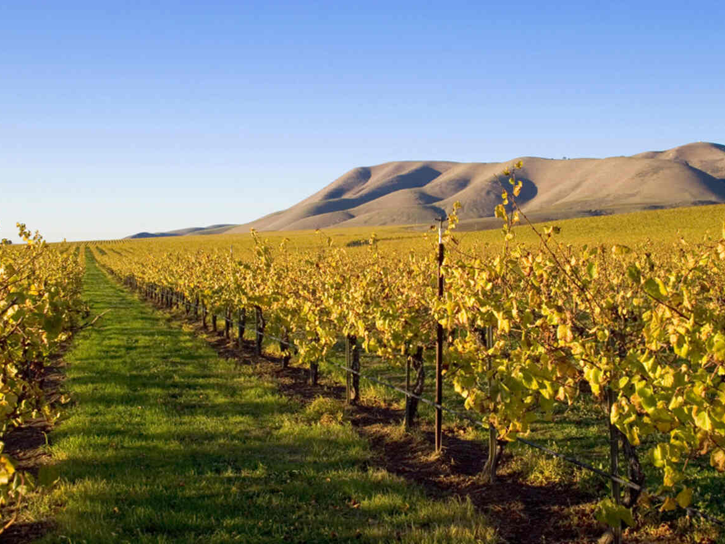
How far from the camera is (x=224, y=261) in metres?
20.9

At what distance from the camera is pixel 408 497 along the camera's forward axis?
562 centimetres

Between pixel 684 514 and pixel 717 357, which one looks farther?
pixel 684 514

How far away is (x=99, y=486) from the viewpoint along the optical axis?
569 cm

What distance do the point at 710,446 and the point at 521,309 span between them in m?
1.89

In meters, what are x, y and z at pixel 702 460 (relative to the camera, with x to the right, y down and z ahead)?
(4.19, 2.33, 6.72)

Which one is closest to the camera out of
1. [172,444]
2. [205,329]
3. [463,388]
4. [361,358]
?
[463,388]

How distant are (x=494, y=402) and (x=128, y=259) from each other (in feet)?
129

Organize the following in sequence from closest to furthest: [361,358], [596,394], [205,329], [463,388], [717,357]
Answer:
[717,357] < [596,394] < [463,388] < [361,358] < [205,329]

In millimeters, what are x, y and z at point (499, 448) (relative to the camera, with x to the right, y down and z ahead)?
(1588, 2044, 6279)

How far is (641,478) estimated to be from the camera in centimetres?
482

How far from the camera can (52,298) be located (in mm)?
3795

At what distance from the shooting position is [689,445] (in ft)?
12.5

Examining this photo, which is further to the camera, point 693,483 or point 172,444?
point 172,444

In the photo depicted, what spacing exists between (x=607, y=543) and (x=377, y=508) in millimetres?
2096

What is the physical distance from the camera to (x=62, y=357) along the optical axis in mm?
13269

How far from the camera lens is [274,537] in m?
4.86

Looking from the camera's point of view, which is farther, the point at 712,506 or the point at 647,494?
the point at 712,506

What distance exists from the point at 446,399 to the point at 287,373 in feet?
13.0

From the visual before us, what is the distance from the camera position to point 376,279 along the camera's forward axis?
9574mm

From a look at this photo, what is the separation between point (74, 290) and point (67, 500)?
1092 cm

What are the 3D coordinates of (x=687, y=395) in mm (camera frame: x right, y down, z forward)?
(1840, 702, 3085)

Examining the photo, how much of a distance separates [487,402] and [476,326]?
8.47ft
